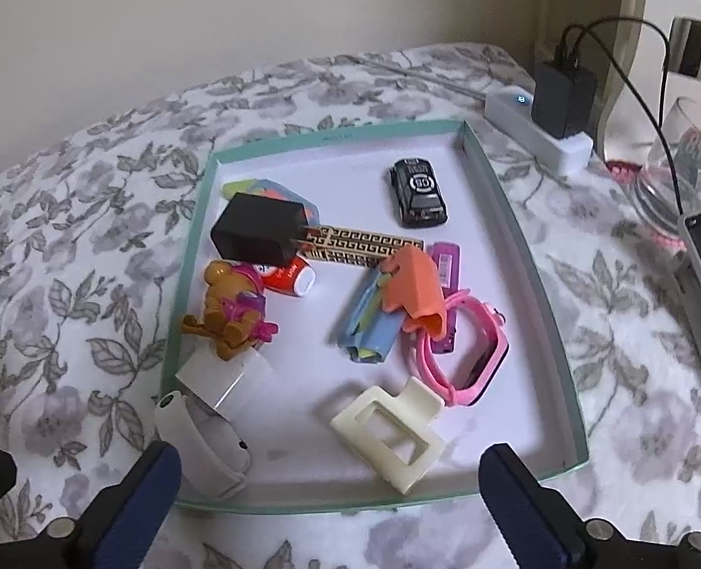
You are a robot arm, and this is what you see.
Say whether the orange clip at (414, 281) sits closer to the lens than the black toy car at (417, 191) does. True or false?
true
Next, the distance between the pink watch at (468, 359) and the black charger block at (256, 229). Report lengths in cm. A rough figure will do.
15cm
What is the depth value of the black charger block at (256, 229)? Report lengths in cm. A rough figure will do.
24cm
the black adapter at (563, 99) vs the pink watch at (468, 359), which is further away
the black adapter
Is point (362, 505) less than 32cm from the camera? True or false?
true
